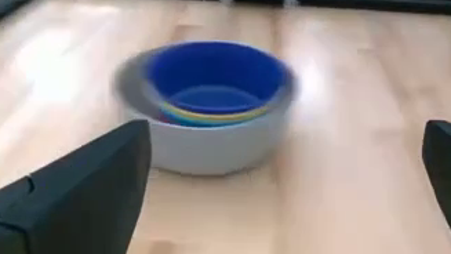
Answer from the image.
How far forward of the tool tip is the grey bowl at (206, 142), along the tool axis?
19.6 cm

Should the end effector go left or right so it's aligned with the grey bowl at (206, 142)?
Left

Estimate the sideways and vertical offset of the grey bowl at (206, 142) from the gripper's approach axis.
Left: 4.4 cm, down: 11.1 cm

